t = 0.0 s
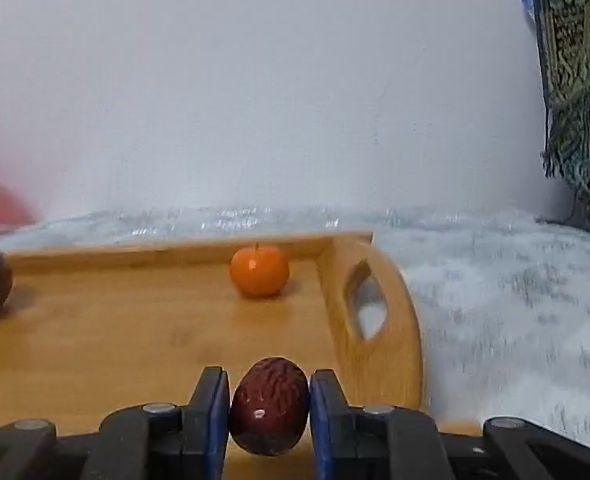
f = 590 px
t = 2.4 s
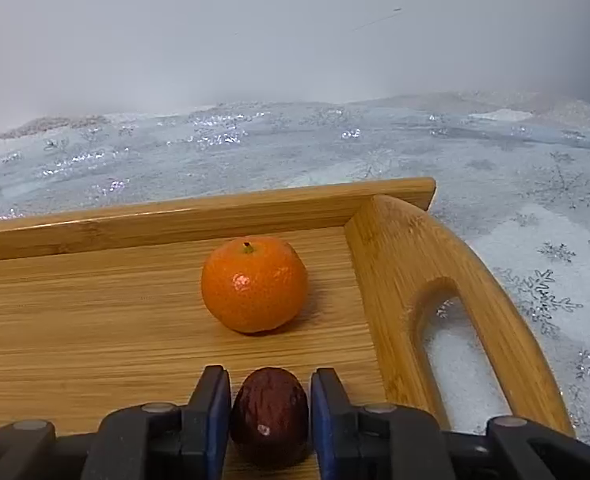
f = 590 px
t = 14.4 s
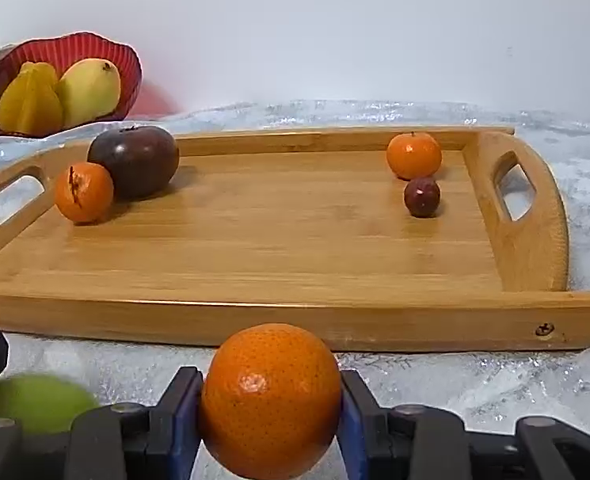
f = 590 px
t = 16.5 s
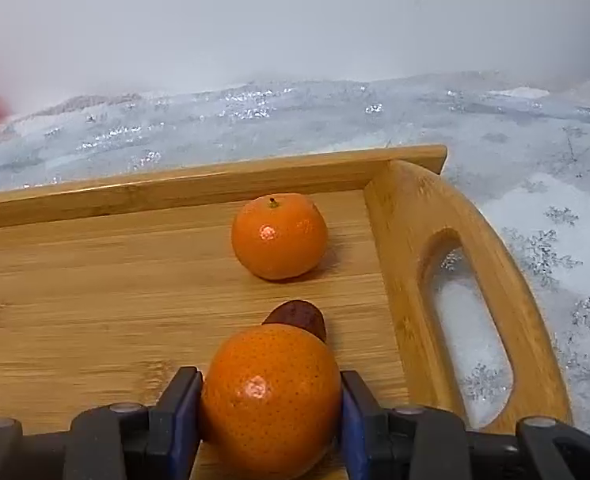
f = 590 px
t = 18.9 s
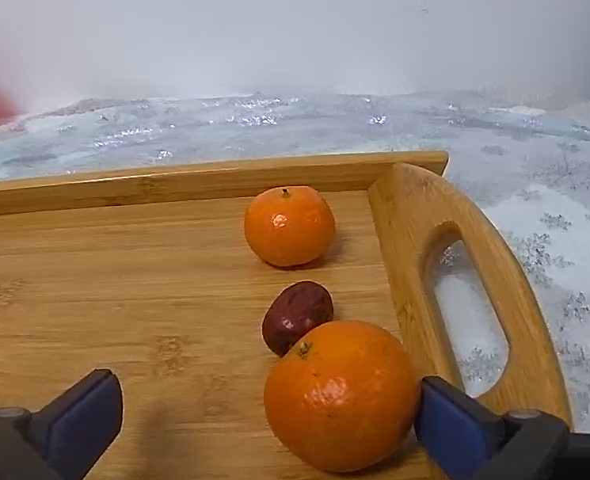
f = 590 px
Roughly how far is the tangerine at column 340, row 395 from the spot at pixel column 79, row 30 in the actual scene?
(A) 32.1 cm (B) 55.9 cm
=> (B) 55.9 cm
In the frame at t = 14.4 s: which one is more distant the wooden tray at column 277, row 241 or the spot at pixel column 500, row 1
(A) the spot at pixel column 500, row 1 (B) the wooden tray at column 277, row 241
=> (A) the spot at pixel column 500, row 1
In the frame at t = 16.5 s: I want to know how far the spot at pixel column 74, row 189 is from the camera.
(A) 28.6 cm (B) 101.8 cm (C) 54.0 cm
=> (A) 28.6 cm
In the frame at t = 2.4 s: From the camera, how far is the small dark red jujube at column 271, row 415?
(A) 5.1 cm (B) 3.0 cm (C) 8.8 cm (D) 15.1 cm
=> (D) 15.1 cm
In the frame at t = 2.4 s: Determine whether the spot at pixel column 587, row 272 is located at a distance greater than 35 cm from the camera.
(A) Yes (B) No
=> (B) No
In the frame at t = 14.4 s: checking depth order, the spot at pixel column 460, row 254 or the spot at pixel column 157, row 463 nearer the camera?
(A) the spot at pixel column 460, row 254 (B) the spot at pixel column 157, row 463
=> (B) the spot at pixel column 157, row 463
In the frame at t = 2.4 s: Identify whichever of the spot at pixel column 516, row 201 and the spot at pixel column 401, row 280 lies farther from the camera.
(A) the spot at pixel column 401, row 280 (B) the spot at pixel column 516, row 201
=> (B) the spot at pixel column 516, row 201
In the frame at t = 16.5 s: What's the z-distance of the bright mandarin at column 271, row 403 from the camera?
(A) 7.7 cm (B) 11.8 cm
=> (B) 11.8 cm
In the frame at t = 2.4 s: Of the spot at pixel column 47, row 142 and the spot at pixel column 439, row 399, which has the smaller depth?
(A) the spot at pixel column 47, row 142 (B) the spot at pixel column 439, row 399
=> (B) the spot at pixel column 439, row 399
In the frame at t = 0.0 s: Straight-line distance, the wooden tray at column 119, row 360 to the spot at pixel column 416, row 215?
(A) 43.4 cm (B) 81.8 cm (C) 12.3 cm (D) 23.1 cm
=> (A) 43.4 cm
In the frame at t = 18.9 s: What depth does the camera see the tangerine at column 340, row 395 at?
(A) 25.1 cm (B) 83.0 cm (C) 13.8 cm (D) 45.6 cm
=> (C) 13.8 cm
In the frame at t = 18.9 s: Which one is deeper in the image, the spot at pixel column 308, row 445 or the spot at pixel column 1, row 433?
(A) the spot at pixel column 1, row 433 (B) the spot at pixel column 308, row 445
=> (B) the spot at pixel column 308, row 445
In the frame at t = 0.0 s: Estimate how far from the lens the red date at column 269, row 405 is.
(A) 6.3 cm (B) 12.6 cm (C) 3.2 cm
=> (B) 12.6 cm
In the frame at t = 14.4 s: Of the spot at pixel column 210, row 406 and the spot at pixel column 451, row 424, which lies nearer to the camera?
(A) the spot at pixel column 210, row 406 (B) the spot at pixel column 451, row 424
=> (B) the spot at pixel column 451, row 424
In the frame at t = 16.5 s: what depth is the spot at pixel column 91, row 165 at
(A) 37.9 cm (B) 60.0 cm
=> (A) 37.9 cm
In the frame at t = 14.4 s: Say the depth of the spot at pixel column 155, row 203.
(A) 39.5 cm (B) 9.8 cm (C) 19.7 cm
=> (A) 39.5 cm
